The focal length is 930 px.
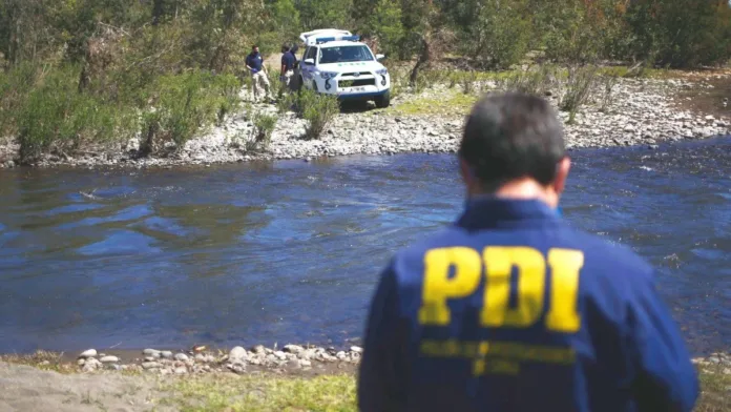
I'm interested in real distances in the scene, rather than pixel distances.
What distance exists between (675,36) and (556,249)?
1220 inches

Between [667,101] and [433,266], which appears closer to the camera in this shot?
[433,266]

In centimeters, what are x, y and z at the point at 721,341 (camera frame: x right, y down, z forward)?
(317, 120, 830)

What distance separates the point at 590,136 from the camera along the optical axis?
20.0 metres

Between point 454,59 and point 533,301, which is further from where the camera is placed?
point 454,59

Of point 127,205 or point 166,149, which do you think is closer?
point 127,205

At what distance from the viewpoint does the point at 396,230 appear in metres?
12.8

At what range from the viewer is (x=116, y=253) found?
39.3 ft

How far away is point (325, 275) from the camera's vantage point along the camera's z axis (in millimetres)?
10672

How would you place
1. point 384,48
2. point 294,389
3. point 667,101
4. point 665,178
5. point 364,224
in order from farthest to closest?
1. point 384,48
2. point 667,101
3. point 665,178
4. point 364,224
5. point 294,389

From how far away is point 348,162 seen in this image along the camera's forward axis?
18.2m

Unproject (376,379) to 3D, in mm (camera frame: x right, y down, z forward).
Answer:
(27, 419, 2244)

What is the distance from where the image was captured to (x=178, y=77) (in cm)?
2317

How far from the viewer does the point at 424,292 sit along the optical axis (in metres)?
2.16

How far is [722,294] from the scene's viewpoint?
9648 millimetres

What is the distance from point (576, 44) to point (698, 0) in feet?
13.9

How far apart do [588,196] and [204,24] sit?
16767mm

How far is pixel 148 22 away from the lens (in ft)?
93.8

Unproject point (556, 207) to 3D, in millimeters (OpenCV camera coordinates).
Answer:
(458, 4, 2236)

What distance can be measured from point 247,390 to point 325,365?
1462 millimetres

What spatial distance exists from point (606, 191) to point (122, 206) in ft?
25.2

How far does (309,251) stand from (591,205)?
15.4 feet

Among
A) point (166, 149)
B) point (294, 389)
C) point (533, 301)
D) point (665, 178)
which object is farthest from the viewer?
point (166, 149)
